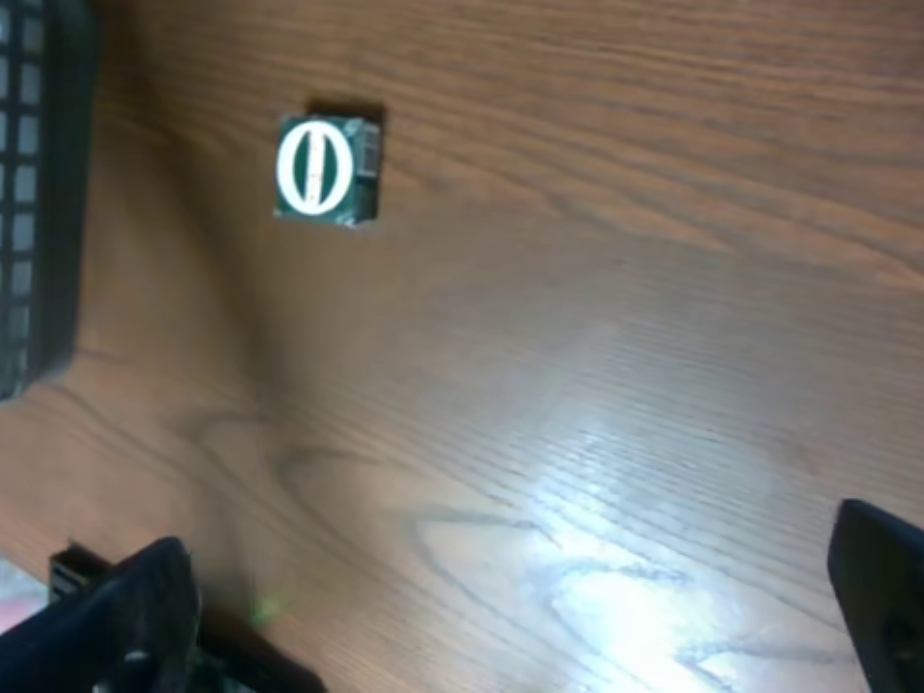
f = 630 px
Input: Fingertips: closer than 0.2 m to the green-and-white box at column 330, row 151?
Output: no
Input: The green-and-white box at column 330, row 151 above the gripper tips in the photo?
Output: yes
